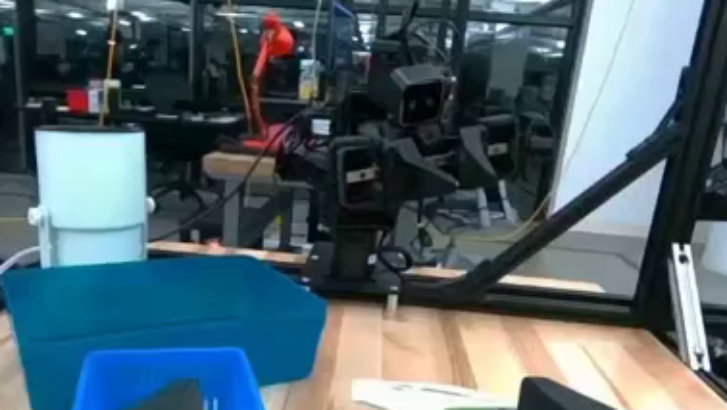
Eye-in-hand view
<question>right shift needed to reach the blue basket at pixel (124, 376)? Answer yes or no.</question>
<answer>No</answer>
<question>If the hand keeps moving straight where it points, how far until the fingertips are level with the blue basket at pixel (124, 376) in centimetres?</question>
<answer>Counting only the direction the gripper points, the blue basket at pixel (124, 376) is ahead of the jaw tips by 30.8 centimeters.</answer>
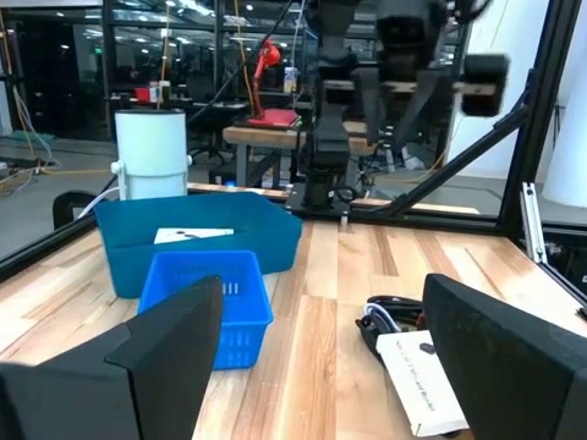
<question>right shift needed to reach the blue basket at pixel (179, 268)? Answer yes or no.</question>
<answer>No</answer>
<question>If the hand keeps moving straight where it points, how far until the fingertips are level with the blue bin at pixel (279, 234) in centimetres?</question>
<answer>Counting only the direction the gripper points, the blue bin at pixel (279, 234) is ahead of the jaw tips by 39.6 centimeters.</answer>
